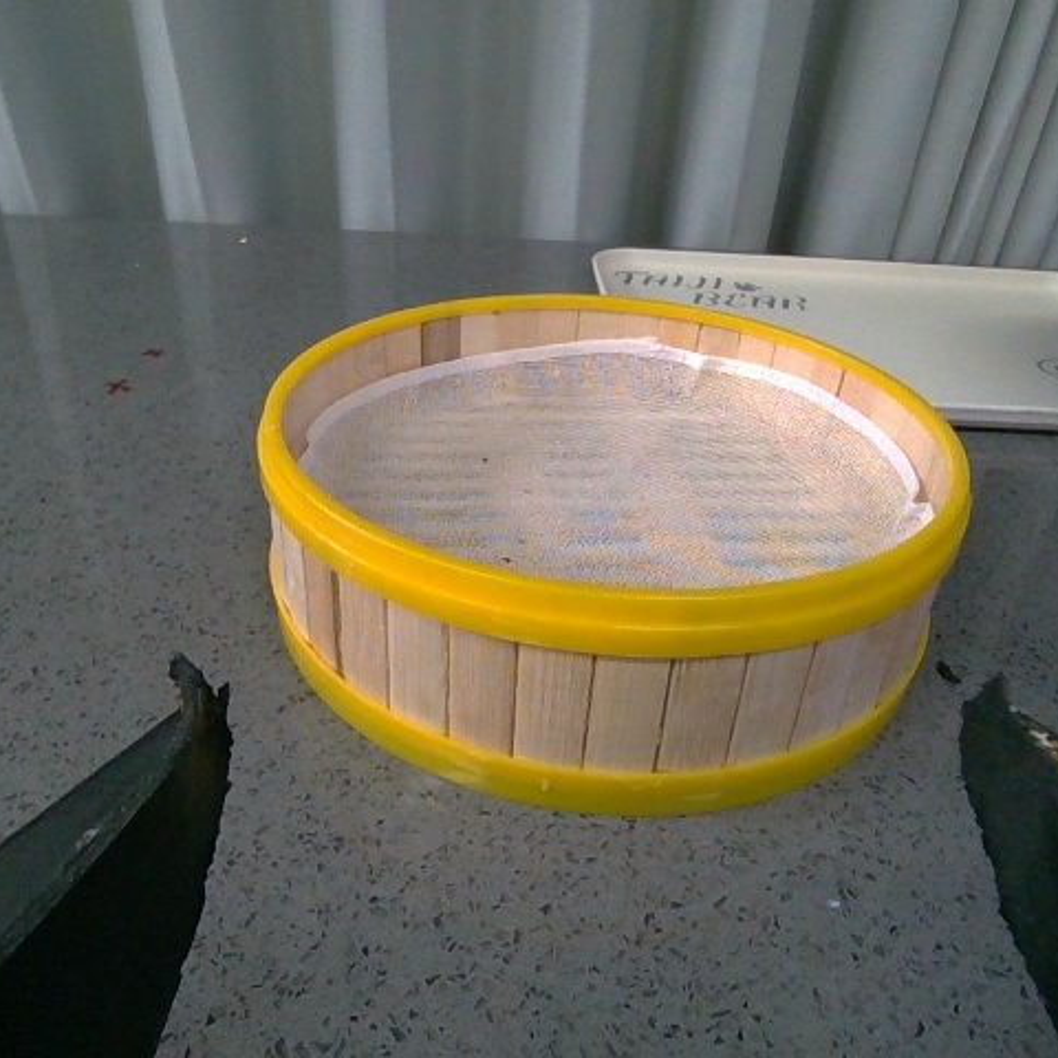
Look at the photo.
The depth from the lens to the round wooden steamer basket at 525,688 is 0.204 meters.
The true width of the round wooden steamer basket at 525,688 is 0.171 meters.
